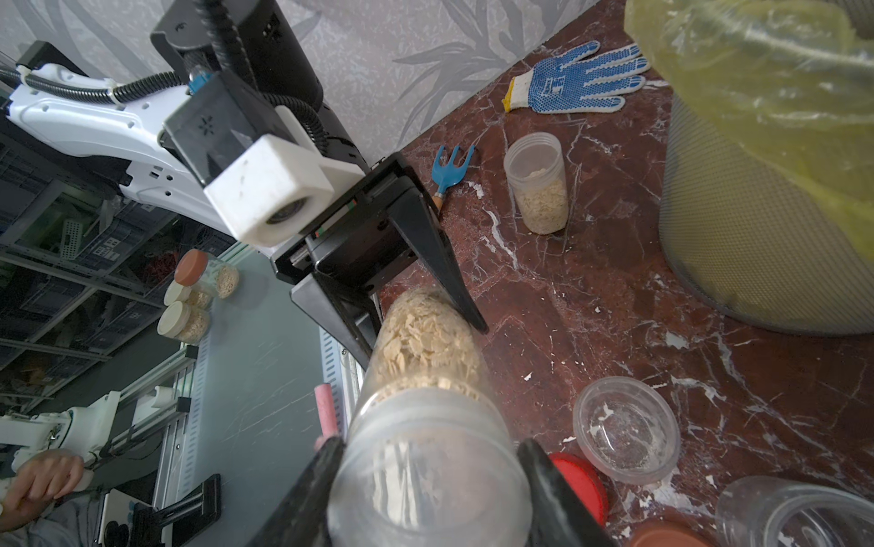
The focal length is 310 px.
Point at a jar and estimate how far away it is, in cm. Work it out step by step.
Pixel: (535, 158)
Edges: (526, 135), (553, 232)
Size in pixels = sqrt((553 - 526)^2 + (232 - 135)^2) = 101 px
Actual size: about 12.6 cm
Depth = focal length * actual size / size in pixels = 310 * 12.6 / 101 = 38.7 cm
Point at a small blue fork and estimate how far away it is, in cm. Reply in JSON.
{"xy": [447, 175], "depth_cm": 55.6}
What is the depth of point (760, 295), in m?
0.258
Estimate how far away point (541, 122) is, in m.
0.528
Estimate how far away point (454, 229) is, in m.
0.527
